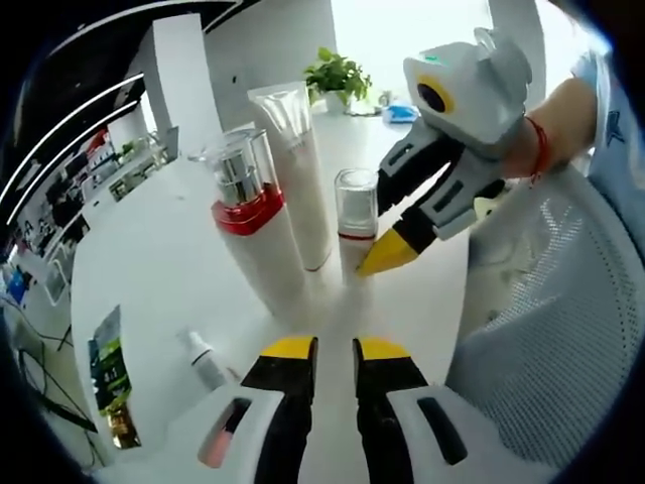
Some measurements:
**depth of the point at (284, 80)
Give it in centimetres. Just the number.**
215.2

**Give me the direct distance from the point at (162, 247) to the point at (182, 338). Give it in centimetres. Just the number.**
22.7

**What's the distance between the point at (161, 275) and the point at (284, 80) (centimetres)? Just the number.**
288.1

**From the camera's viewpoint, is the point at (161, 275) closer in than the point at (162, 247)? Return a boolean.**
true

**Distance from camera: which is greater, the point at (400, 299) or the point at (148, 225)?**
point at (148, 225)

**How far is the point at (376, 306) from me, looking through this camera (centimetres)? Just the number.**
19.6

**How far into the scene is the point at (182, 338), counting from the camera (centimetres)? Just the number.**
15.9

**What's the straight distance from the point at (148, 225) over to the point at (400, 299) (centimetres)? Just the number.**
53.3

